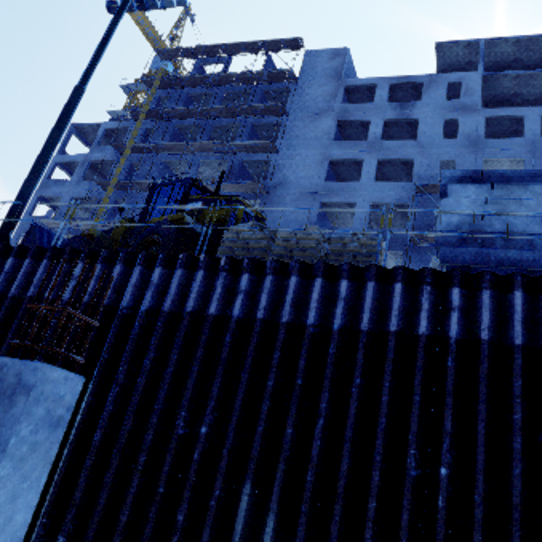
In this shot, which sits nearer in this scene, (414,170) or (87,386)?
(87,386)

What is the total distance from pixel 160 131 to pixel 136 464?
43.4 m

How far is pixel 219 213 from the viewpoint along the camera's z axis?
47.0 ft

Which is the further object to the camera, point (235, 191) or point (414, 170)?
point (235, 191)

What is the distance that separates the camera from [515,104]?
4099 centimetres

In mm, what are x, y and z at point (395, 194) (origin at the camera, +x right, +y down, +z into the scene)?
(9402, -5823, 37133)

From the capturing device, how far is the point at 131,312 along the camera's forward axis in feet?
35.8

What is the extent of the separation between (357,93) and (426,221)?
52.5 feet

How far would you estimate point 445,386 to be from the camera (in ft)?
26.3

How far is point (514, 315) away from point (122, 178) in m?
44.1

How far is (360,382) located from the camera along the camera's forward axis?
8545 mm

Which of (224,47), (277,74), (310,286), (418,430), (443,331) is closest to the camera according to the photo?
(418,430)

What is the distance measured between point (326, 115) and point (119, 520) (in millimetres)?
38434

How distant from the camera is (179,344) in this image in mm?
10060

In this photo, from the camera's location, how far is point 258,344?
31.2 feet

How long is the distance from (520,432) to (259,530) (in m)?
4.22

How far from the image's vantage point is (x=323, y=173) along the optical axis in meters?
40.2

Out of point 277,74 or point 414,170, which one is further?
point 277,74

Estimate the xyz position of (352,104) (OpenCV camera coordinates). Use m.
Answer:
(7.03, -14.32, 42.17)

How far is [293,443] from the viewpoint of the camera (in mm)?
8586

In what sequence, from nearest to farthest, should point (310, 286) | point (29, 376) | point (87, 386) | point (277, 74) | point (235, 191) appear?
point (29, 376) < point (310, 286) < point (87, 386) < point (235, 191) < point (277, 74)

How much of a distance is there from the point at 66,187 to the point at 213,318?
146ft

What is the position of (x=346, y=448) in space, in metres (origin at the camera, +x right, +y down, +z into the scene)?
(1.21, 2.74, 8.21)
